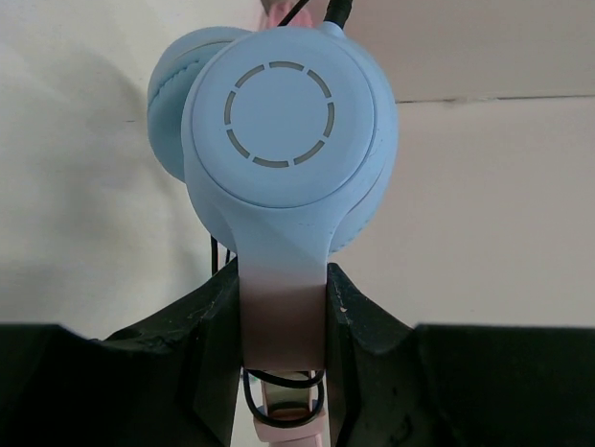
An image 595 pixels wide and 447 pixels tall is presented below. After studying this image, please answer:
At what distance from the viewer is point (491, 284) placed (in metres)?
0.59

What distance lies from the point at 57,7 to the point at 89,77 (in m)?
0.04

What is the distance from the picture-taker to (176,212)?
32.6 centimetres

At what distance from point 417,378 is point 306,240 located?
75 mm

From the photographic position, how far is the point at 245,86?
107 mm

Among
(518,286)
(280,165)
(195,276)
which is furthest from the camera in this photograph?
(518,286)

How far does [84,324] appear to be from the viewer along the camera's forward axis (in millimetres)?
235

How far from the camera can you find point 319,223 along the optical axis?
0.11m

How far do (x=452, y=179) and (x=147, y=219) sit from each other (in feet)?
1.76

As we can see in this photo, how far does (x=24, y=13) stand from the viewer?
0.19 meters

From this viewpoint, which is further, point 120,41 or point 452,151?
point 452,151

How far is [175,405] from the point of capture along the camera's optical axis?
0.07 metres

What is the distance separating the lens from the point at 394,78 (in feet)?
2.15

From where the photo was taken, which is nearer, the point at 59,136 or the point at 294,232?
the point at 294,232

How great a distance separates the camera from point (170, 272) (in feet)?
1.05

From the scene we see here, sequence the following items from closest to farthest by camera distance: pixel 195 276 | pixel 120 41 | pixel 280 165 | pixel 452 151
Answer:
pixel 280 165 → pixel 120 41 → pixel 195 276 → pixel 452 151

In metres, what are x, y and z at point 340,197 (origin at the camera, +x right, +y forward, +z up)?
(0.012, 0.108, 0.008)

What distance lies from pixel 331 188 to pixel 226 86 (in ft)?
0.14

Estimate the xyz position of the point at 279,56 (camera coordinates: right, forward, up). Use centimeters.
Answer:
(-0.5, 10.7, 4.7)

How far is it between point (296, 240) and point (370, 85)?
0.05 meters

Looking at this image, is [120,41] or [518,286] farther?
[518,286]

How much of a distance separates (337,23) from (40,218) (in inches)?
7.23

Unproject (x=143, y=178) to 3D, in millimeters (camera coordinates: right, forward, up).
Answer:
(-115, 281, 33)
